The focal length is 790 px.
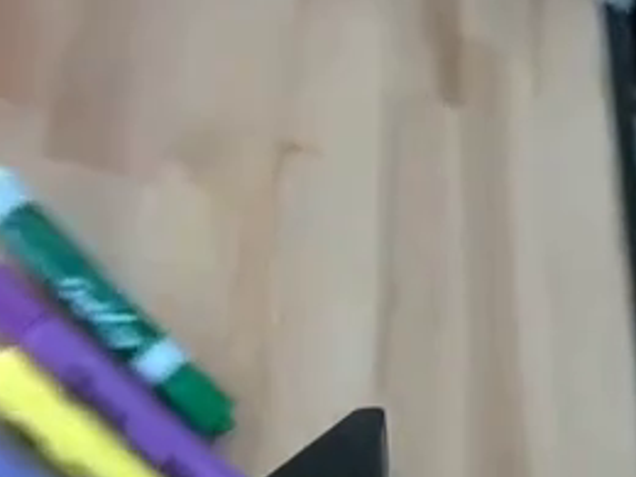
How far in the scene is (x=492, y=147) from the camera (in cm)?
40.8

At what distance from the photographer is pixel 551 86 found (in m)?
0.444

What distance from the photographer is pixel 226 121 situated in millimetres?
358

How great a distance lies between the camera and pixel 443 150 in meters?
0.395

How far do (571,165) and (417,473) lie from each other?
20.0cm

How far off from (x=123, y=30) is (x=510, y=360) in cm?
22.0

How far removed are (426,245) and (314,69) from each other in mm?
98

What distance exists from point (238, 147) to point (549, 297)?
16.3 cm

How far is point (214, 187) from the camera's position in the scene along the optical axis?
0.341 m

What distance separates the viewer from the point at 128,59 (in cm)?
35.3

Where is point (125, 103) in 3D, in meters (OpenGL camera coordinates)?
(-0.075, 0.053, -0.345)

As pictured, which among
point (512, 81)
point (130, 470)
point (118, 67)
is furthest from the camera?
point (512, 81)

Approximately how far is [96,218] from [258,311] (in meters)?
0.069

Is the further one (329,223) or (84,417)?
(329,223)

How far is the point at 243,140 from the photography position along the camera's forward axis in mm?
356

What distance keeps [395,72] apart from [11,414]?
23.9 centimetres

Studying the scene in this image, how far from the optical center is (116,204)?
1.061ft

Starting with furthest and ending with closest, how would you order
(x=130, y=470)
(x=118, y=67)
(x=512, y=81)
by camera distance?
1. (x=512, y=81)
2. (x=118, y=67)
3. (x=130, y=470)

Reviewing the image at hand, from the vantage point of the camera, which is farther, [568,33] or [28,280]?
[568,33]

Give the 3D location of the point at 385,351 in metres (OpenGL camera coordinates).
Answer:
(0.029, -0.048, -0.337)

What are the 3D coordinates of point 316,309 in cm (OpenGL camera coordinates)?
(0.0, -3.0, -33.3)

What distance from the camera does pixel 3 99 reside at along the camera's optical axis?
327 mm

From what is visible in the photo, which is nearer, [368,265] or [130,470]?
[130,470]
